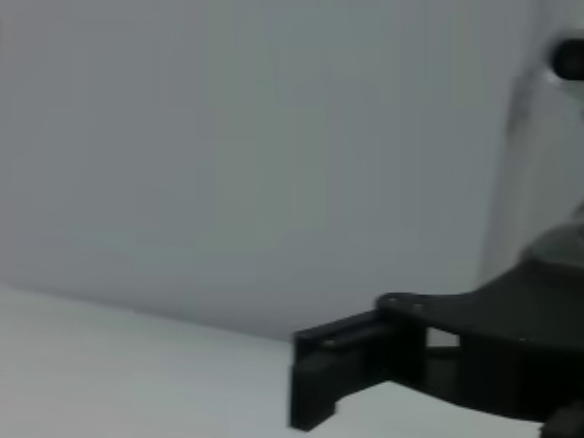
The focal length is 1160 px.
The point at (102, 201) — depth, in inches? 35.5
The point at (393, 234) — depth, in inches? 34.2
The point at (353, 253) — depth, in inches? 34.4
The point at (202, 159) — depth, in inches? 34.8
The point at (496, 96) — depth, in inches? 33.5
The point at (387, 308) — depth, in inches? 16.3
